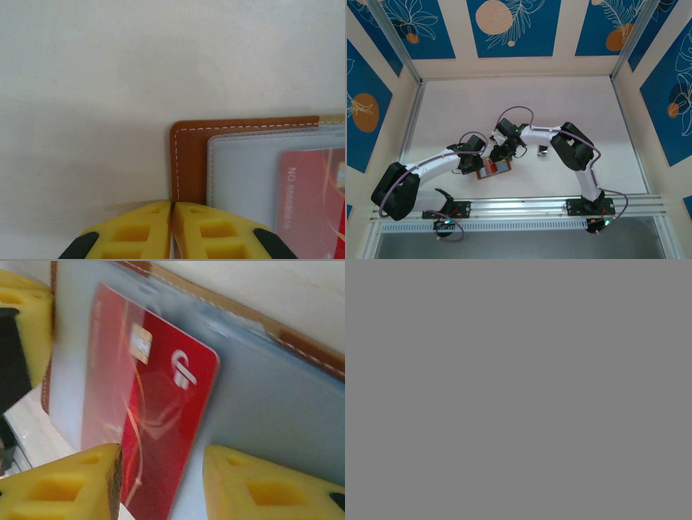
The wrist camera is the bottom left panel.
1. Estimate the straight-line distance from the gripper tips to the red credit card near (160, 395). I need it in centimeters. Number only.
2.1
